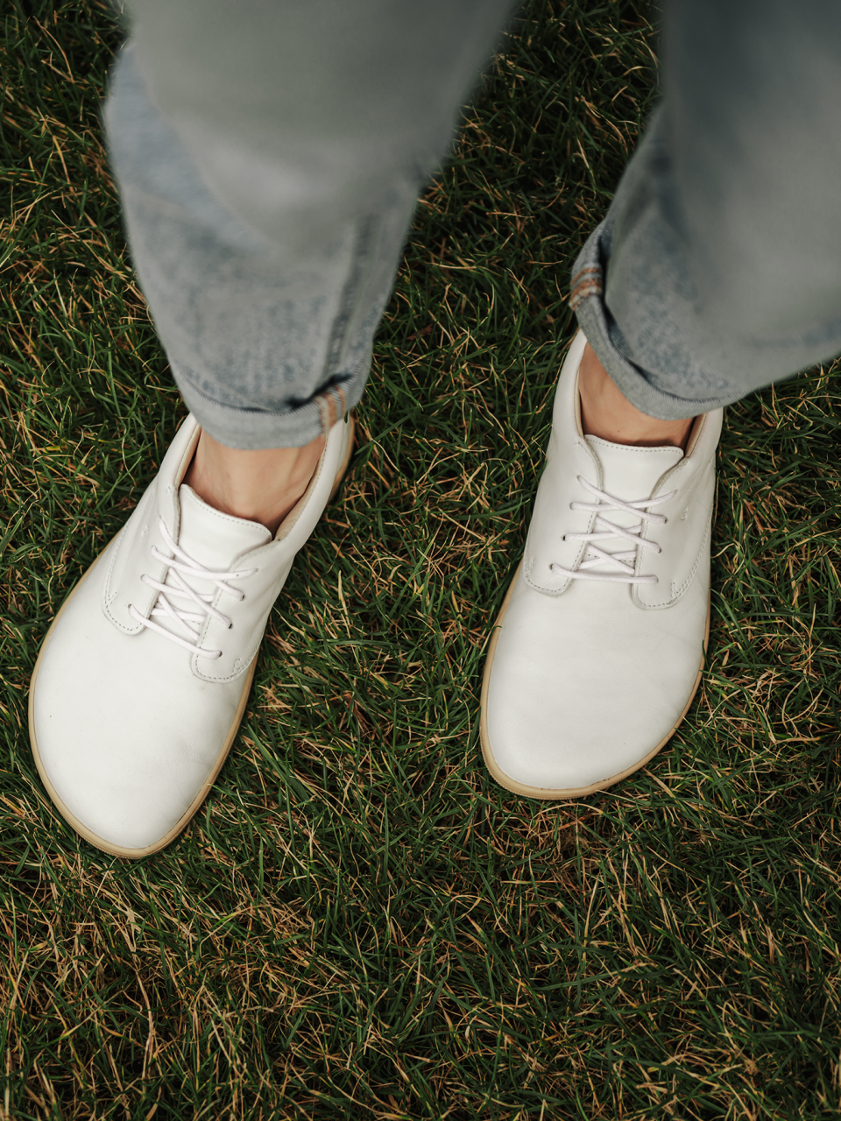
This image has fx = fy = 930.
the white leather shoe at pixel (x=603, y=609) grip opening (cm): 9.6
the white leather shoe at pixel (x=603, y=609) camera distance (cm): 44.7
